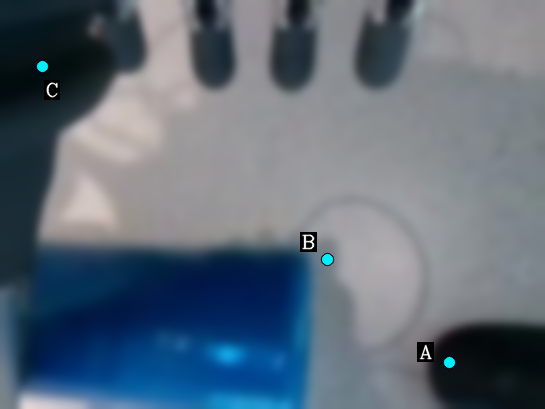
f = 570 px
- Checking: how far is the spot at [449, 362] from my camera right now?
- 41.6 centimeters
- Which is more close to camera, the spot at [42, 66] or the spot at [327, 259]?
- The spot at [42, 66]
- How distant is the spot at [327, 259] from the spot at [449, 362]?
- 11.2 centimeters
